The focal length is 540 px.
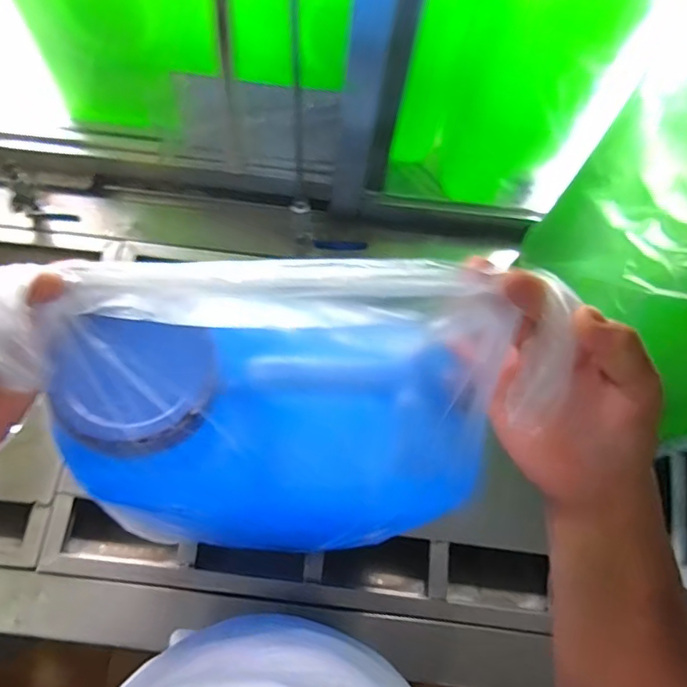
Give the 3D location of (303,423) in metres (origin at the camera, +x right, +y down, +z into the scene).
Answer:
(-0.031, 0.060, 0.388)

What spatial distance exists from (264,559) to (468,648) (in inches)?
11.16

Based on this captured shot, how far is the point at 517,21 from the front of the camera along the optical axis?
67.9 cm

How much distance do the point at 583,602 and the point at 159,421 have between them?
0.282 m

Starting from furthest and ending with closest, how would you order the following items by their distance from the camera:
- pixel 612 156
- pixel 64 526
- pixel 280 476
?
1. pixel 64 526
2. pixel 612 156
3. pixel 280 476

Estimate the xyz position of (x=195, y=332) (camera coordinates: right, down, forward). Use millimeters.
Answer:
(-96, -6, 341)

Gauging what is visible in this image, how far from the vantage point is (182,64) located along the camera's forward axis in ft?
2.585

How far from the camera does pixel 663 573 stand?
0.299m

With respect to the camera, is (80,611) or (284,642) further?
(80,611)

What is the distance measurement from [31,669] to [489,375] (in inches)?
54.24

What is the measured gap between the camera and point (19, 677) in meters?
1.144

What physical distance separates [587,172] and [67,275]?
60.5 centimetres

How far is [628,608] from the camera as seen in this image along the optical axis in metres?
0.295

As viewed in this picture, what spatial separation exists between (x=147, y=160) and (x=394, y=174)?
0.427 m

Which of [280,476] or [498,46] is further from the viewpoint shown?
[498,46]

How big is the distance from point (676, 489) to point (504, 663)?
323 mm

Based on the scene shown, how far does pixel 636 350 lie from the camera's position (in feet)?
0.935

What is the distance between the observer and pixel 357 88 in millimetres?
695

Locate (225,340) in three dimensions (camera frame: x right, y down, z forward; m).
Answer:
(-0.079, -0.001, 0.351)

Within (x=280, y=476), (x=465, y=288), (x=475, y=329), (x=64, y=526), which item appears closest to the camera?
(x=465, y=288)

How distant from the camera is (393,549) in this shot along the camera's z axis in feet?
2.447

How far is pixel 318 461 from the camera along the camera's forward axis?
1.324 ft

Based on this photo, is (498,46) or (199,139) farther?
(199,139)
